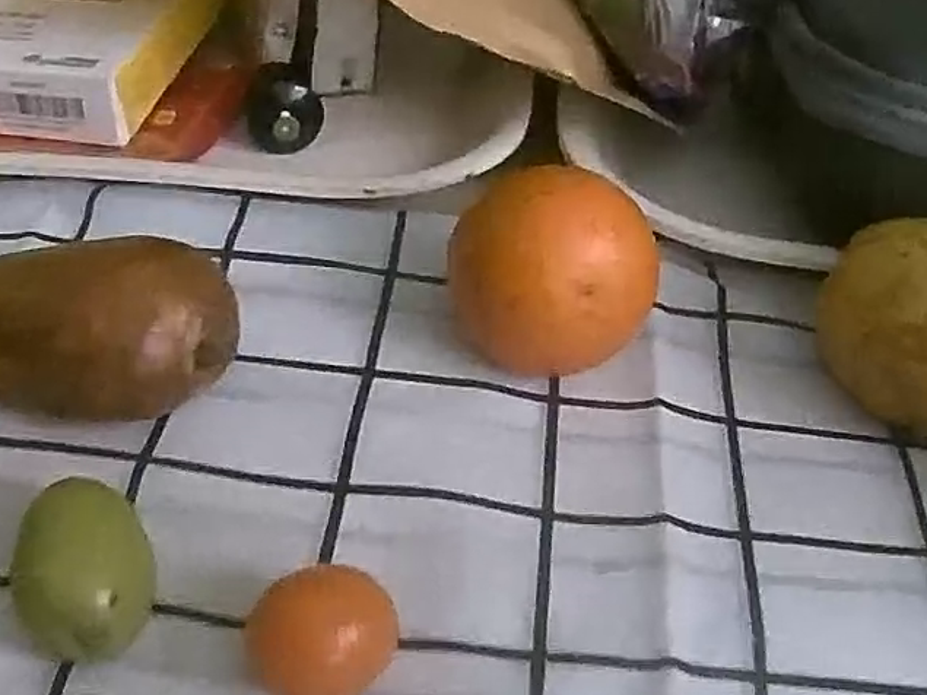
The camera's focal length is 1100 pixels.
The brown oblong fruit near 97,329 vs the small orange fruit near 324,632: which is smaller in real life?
small orange fruit

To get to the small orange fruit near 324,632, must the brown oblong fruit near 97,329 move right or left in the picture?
right

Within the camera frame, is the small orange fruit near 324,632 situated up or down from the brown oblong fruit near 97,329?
down

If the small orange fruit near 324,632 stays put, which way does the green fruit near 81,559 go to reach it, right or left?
right

